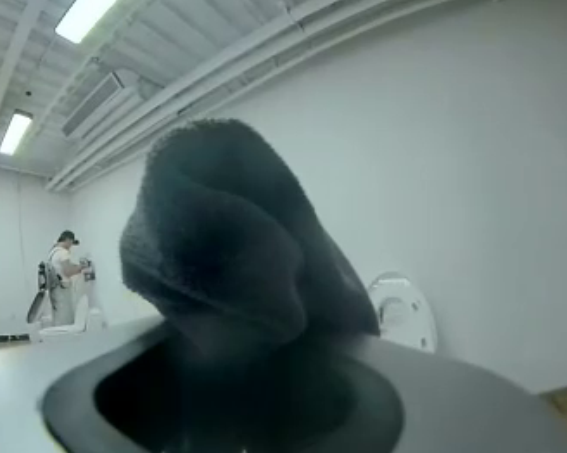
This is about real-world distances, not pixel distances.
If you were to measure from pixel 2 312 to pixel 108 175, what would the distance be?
260.3 centimetres

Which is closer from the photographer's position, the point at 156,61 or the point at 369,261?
the point at 369,261

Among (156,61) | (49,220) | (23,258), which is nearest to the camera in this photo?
(156,61)

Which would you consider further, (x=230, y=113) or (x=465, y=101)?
(x=230, y=113)

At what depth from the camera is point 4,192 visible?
2.565 m

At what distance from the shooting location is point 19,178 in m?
2.796

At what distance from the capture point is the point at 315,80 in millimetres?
1737

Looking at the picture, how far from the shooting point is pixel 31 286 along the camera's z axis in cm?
283.1

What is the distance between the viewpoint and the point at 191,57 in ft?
6.027

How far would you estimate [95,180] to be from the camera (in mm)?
3129

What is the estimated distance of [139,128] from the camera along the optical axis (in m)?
2.134

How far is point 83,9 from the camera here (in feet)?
2.757

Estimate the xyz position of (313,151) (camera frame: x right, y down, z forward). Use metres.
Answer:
(0.213, -0.499, 1.724)

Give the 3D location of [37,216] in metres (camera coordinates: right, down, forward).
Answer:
(-3.859, -0.012, 3.031)

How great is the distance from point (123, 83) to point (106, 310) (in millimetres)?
2669

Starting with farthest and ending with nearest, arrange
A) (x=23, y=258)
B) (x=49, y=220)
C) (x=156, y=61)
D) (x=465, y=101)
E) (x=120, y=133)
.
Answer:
1. (x=49, y=220)
2. (x=23, y=258)
3. (x=120, y=133)
4. (x=156, y=61)
5. (x=465, y=101)

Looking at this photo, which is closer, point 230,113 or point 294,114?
point 294,114

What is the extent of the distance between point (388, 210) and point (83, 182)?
4088 millimetres

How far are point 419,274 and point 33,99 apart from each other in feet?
11.709

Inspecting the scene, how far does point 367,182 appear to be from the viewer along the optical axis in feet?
5.127

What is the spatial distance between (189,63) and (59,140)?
7.379ft

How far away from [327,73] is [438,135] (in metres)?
0.868

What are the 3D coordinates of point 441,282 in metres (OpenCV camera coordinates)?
(0.844, 0.312, 1.349)
